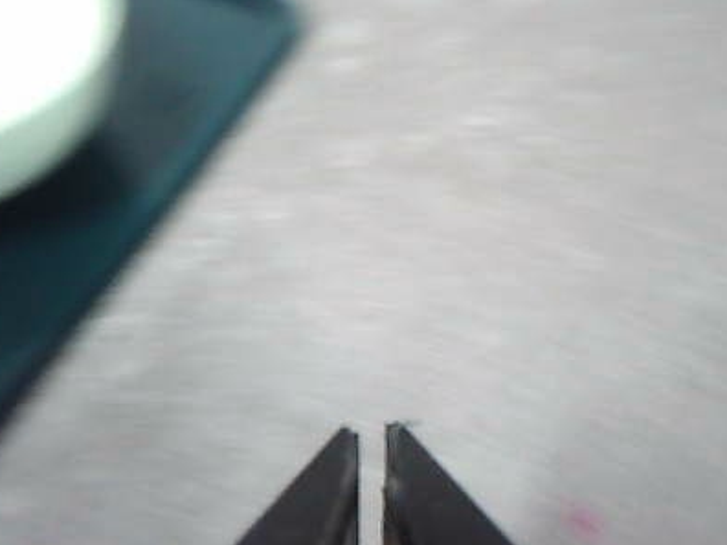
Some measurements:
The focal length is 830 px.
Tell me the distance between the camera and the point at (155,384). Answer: 0.263 m.
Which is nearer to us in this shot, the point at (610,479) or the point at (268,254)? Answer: The point at (610,479).
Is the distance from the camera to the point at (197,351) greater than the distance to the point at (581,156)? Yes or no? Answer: No.
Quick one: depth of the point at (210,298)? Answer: 0.285 m.
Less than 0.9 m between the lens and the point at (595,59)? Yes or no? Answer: Yes.
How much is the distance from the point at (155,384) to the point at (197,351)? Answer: 0.017 m.
